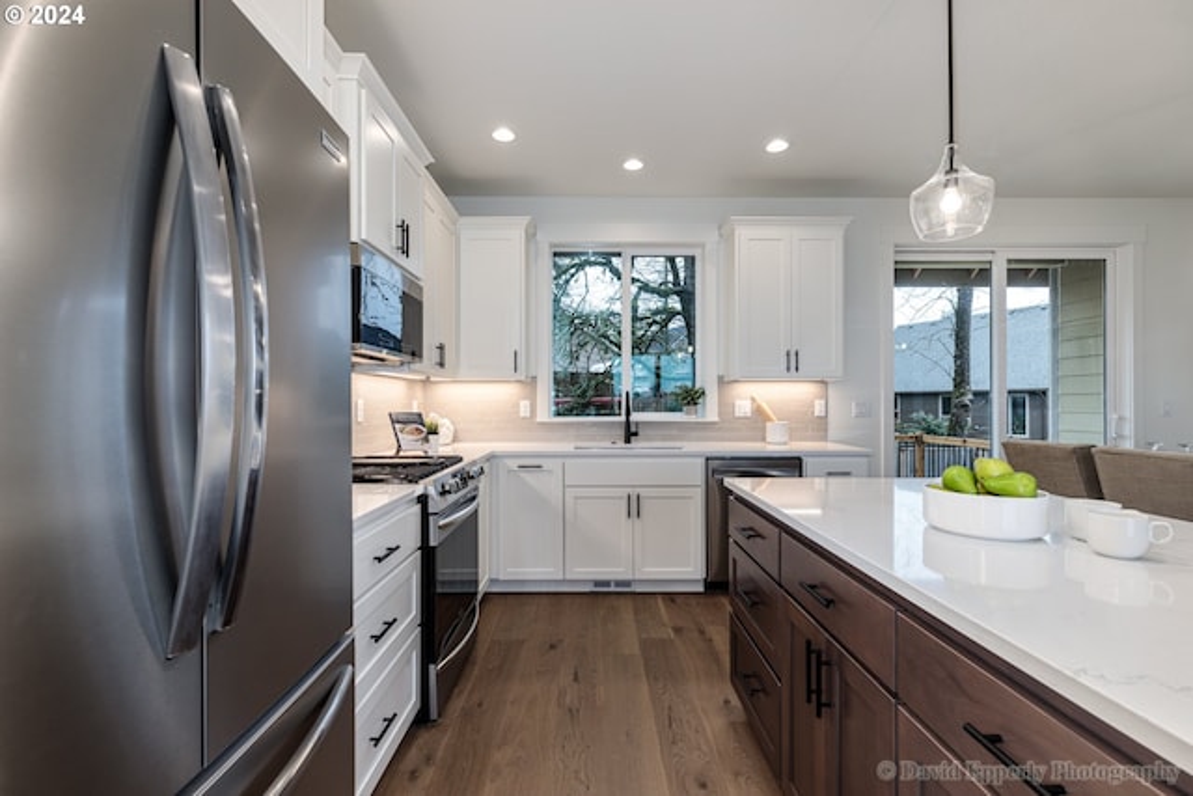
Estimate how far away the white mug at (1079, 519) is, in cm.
112.9
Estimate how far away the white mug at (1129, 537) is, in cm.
99.2
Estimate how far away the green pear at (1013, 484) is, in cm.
111.8
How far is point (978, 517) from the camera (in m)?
1.10
